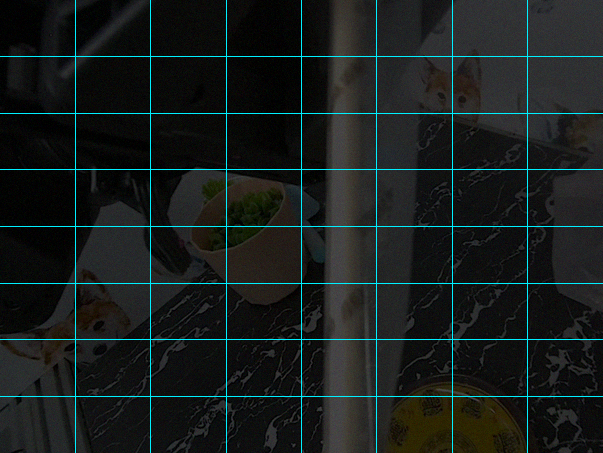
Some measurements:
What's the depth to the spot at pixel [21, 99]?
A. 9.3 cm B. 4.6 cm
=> A. 9.3 cm
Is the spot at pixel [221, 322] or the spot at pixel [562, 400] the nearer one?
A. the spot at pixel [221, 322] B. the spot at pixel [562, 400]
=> B. the spot at pixel [562, 400]
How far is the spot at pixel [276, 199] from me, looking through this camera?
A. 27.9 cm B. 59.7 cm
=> B. 59.7 cm
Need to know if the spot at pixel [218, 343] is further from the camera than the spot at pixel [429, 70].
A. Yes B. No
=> B. No
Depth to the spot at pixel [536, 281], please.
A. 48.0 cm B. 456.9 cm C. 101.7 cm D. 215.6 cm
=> A. 48.0 cm
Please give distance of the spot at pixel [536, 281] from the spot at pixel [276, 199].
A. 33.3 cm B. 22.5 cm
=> A. 33.3 cm
